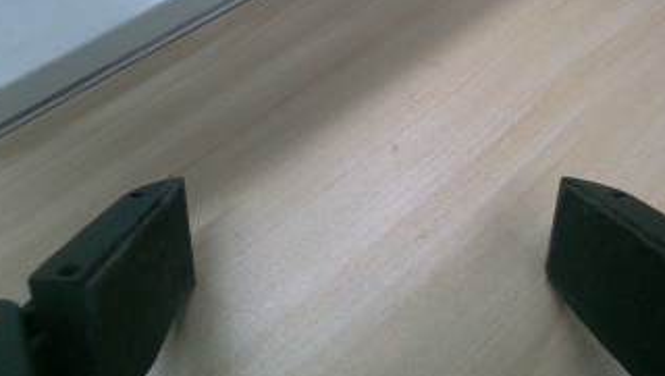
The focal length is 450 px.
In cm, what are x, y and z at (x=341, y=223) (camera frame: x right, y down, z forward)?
(0.2, 0.8, 10.8)

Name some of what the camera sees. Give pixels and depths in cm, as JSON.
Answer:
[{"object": "bare table", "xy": [468, 82], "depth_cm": 12.9}]

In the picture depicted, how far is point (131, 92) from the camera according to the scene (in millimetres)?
125

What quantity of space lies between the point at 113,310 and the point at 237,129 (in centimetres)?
6.7

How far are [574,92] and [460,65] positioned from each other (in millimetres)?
33

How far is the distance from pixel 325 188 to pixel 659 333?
0.071m

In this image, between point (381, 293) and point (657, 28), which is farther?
point (657, 28)

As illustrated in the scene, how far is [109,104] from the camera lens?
0.122 metres

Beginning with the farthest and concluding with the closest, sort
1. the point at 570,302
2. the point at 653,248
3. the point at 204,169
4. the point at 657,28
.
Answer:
the point at 657,28 → the point at 204,169 → the point at 570,302 → the point at 653,248

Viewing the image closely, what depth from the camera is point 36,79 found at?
0.358ft

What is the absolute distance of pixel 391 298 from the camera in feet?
0.330

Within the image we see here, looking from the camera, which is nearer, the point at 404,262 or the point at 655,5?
the point at 404,262

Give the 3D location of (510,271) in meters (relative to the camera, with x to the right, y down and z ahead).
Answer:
(0.041, 0.019, 0.104)

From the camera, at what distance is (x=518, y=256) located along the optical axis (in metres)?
0.106

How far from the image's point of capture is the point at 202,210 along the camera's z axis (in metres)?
0.109

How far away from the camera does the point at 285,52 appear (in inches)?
5.22

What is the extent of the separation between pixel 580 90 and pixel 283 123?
85 millimetres

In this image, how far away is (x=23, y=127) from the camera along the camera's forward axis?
118 millimetres
